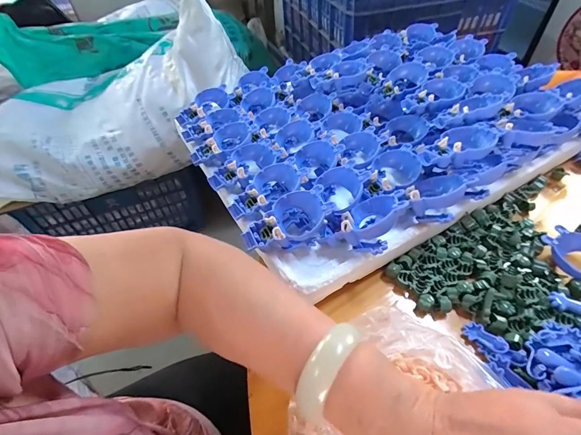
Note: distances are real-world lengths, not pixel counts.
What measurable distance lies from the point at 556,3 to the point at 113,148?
1873 millimetres

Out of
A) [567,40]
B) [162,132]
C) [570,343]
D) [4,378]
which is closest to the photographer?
[4,378]

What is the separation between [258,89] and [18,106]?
0.98 metres

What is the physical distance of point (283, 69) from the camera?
1.975 feet

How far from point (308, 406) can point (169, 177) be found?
3.650ft

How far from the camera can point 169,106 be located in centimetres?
89.8

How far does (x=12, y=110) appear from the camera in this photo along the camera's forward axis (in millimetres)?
1042

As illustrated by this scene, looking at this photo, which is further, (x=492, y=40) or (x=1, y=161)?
(x=492, y=40)

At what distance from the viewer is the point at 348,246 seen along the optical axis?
1.176 feet

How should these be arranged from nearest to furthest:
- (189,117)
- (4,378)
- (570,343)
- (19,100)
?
(4,378) → (570,343) → (189,117) → (19,100)

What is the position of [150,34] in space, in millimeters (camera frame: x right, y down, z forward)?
(-529, -694, 1220)

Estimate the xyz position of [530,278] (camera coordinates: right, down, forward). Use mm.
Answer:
(261, 67, 350)

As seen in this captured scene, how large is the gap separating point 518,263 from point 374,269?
16.5cm

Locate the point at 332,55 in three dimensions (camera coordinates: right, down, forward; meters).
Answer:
(0.076, -0.291, 0.577)

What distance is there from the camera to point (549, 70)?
52.6 cm

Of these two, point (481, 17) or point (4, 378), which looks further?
point (481, 17)

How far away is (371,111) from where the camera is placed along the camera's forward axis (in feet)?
1.73

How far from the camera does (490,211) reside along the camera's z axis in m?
0.42

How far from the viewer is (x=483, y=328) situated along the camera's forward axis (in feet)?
1.04

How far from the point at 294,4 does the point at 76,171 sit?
1092 mm

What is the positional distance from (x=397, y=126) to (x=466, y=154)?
135 millimetres

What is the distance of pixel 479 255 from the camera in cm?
37.3

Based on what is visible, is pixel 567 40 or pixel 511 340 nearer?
pixel 511 340
